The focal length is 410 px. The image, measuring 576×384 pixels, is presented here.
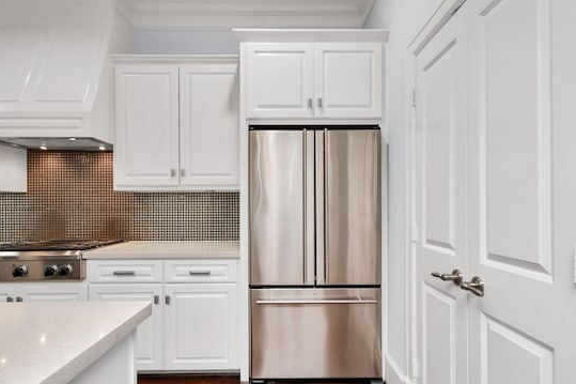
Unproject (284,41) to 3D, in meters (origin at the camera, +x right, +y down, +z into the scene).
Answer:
(-0.02, -0.98, 2.72)

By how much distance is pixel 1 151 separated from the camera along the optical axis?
3142 mm

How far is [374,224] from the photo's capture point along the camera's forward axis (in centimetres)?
265

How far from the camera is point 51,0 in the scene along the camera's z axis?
3004 millimetres

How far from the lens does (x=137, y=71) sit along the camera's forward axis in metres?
3.04

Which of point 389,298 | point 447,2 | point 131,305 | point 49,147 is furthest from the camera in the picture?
point 49,147

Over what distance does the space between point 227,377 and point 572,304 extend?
7.70 ft

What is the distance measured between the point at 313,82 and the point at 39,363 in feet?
7.60

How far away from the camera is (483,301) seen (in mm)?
1439

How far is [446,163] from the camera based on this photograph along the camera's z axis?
177cm

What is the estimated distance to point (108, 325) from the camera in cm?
96

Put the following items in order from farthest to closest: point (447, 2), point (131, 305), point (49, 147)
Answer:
point (49, 147), point (447, 2), point (131, 305)

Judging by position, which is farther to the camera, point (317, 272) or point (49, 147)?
point (49, 147)

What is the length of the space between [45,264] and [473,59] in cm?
271

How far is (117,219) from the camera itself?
11.2 ft

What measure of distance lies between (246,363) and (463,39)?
223cm

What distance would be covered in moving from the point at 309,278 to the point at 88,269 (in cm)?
147

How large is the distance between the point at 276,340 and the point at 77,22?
8.65ft

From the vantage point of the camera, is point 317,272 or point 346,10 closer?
point 317,272

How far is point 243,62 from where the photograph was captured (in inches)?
107

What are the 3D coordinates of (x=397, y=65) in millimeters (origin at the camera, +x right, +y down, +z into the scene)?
(656, -757, 2500)

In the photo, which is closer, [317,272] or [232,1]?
[317,272]

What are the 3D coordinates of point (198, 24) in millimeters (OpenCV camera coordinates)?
(-745, -1391, 3457)
